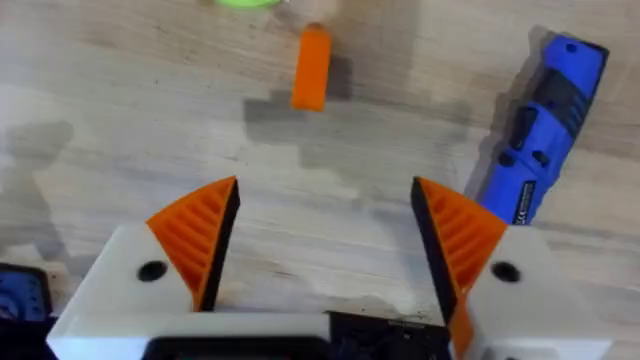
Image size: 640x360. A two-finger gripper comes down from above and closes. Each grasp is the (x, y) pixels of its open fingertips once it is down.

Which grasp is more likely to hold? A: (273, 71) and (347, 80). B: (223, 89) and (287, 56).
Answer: A

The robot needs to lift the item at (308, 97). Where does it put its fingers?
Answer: [[280, 61], [343, 72]]

